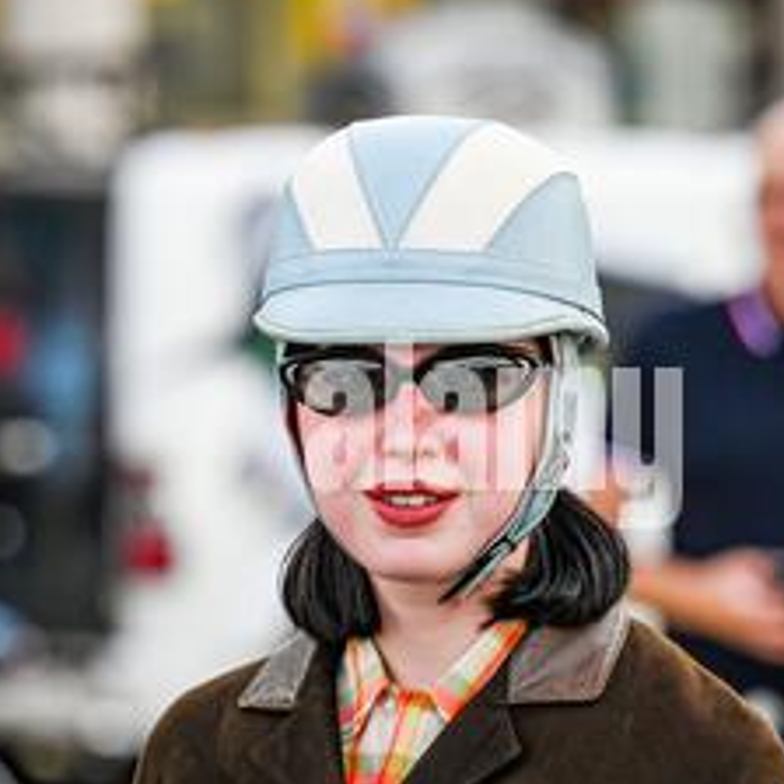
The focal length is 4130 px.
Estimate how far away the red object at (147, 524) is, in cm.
1228.9
